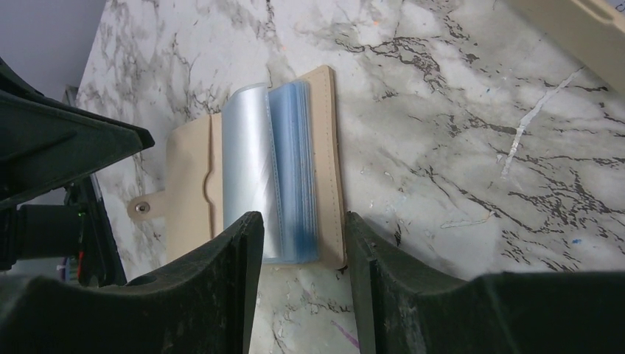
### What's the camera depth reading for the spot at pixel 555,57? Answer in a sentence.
The spot at pixel 555,57 is at a depth of 10.8 centimeters.

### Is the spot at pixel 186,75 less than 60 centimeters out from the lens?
Yes.

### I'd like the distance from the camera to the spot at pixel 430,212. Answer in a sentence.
Looking through the camera, the spot at pixel 430,212 is about 13.0 centimeters away.

